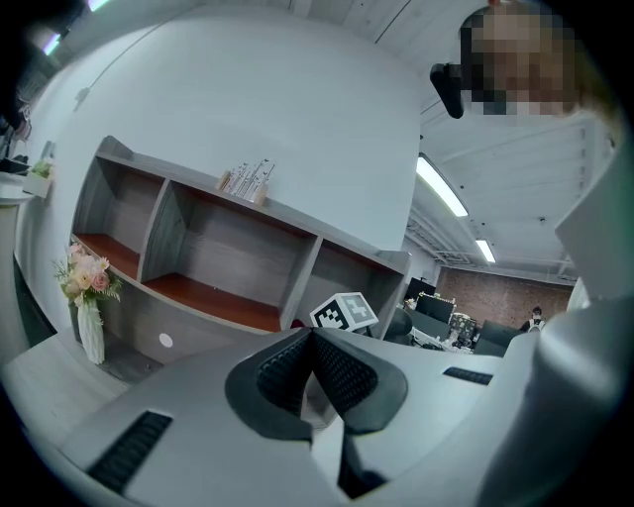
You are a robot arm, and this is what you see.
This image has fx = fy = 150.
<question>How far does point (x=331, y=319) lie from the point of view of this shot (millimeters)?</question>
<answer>225 mm</answer>
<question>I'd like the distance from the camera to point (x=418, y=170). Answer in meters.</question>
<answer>1.261 m</answer>
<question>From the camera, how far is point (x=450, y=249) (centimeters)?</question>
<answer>331.2 cm</answer>
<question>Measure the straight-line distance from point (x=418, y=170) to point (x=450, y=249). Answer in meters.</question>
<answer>3.427 m</answer>
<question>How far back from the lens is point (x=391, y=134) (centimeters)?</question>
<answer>48.5 cm</answer>
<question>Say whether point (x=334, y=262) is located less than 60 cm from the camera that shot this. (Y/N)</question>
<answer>Y</answer>
